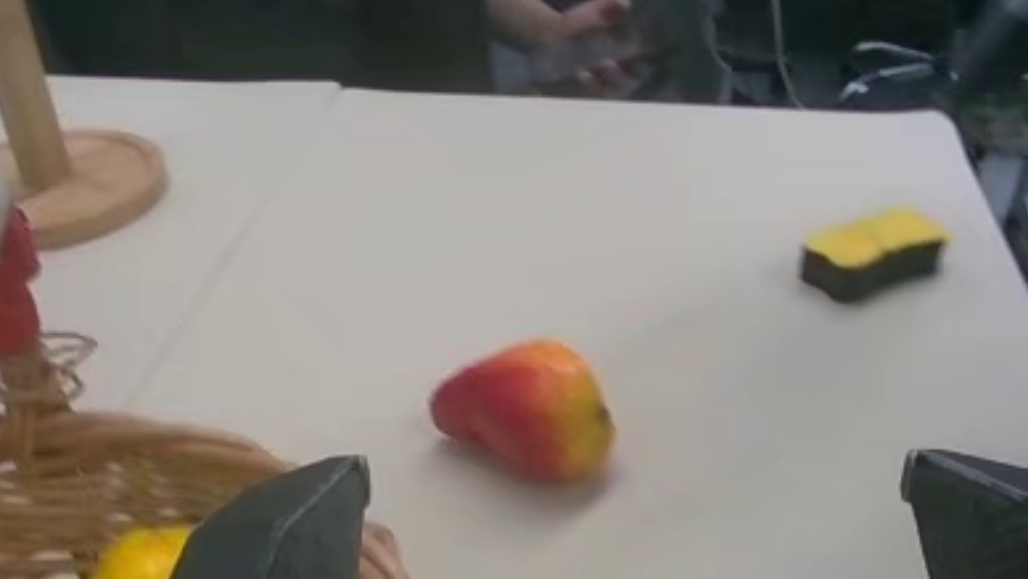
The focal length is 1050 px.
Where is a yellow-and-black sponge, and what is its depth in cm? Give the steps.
Position in the image: (873, 252)
Edge pixels: (801, 279), (944, 231)
Size in the image = sqrt((944 - 801)**2 + (279 - 231)**2) = 151 px
Real size ~ 7.8 cm
Depth = focal length * real size / size in the image = 1050 * 7.8 / 151 = 54.2 cm
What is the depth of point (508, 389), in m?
0.390
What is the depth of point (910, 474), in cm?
10.8
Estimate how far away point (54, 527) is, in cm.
29.7
